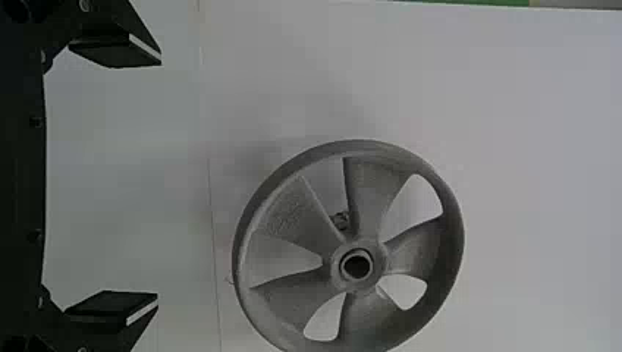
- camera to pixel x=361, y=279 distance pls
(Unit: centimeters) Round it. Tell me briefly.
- The depth of pixel x=361, y=279 is 37 cm.
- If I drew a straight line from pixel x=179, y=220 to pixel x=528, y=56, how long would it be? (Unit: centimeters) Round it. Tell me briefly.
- Straight-line distance, pixel x=179, y=220 to pixel x=528, y=56: 54 cm.
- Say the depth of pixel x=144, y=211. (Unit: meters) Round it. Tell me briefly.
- The depth of pixel x=144, y=211 is 0.46 m.
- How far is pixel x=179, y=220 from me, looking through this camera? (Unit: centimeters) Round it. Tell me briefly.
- The estimated depth of pixel x=179, y=220 from the camera is 47 cm.
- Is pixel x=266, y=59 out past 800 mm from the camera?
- no
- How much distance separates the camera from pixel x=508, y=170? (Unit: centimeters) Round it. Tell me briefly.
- Pixel x=508, y=170 appears at a camera distance of 47 cm.
